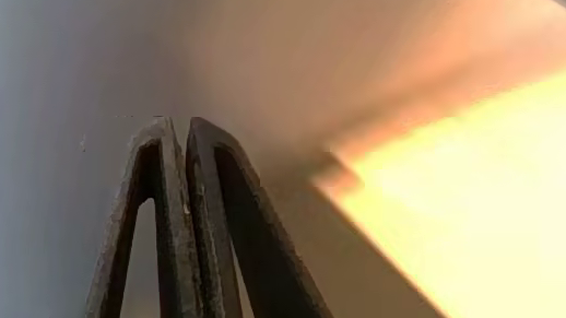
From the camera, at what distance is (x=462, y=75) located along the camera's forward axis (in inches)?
60.73

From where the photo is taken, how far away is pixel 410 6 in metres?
1.241

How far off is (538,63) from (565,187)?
1.115ft

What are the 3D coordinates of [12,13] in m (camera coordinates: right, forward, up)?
(-0.272, 0.677, 0.148)

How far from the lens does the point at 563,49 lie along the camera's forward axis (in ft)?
5.900

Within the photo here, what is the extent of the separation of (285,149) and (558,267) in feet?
1.786

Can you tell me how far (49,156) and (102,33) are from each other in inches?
6.98

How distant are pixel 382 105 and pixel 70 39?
2.526 ft

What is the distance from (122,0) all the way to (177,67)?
14.8 centimetres

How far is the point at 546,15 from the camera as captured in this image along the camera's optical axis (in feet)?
5.246

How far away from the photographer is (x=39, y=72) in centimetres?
74.7

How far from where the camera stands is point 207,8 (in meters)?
0.866

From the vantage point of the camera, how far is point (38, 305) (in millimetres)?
1037

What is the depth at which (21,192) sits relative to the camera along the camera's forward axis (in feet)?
2.791

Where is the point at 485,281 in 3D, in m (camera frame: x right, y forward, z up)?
(0.346, 1.371, -0.218)

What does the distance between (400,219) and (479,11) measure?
1.338 feet

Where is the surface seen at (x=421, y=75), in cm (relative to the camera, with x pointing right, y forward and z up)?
(24.5, 142.0, 15.6)

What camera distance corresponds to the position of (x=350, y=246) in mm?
1376
